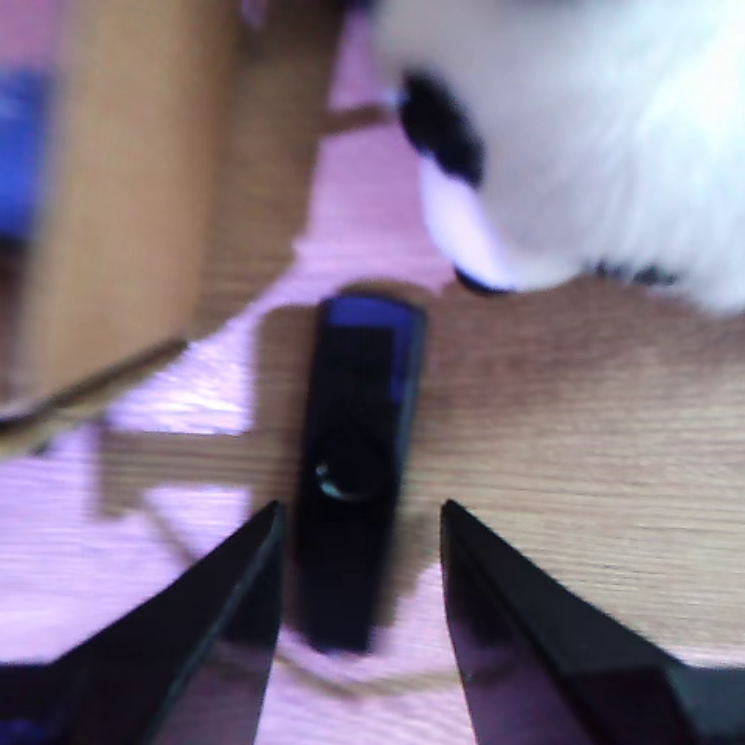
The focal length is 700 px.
Q: Ignore everything else; how wide is the USB drive? Round it. Write numbers in words.
A: Two centimetres.
Q: Guess how far the USB drive is from the lens. Round it. Write numbers in words.
A: Thirteen centimetres.
Q: how long is the thing, the USB drive
Round it. Write numbers in words.
A: Seven centimetres.
